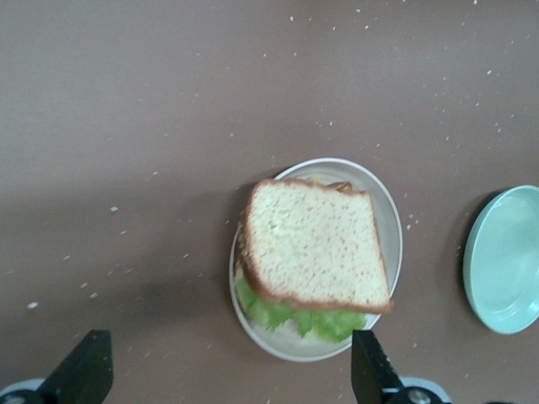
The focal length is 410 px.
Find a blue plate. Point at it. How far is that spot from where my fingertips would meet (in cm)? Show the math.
Where the fingertips would meet: pixel (233, 338), depth: about 16.4 cm
Blue plate: pixel (513, 258), depth: about 55.8 cm
Forward = object depth - fingertip depth = 55.8 - 16.4 = 39.4 cm
Right of the fingertips: about 36.2 cm
Down from the fingertips: about 3.9 cm
Total distance = sqrt(forward^2 + right^2 + down^2) = sqrt(39.4^2 + 36.2^2 + 3.9^2) = 53.6 cm
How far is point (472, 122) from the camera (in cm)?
51.2
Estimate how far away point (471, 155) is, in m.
0.516
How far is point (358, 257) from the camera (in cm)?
36.1
